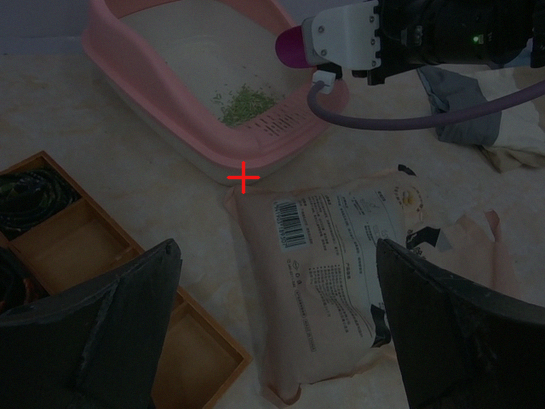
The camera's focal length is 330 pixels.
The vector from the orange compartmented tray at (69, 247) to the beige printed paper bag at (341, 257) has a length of 31.1 centimeters.
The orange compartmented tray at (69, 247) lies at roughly 38.0 centimeters from the camera.
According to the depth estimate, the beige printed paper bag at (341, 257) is 36.8 centimeters from the camera.
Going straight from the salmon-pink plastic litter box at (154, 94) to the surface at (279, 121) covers 15.9 centimeters.
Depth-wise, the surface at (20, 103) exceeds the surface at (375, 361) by 14.8 centimeters.
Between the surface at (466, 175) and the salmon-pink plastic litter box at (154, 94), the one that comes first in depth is the salmon-pink plastic litter box at (154, 94).
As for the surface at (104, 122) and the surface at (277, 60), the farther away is the surface at (277, 60).
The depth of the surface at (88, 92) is 52.1 centimeters.
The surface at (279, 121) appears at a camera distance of 43.9 centimeters.
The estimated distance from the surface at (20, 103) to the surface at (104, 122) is 12.5 centimeters.
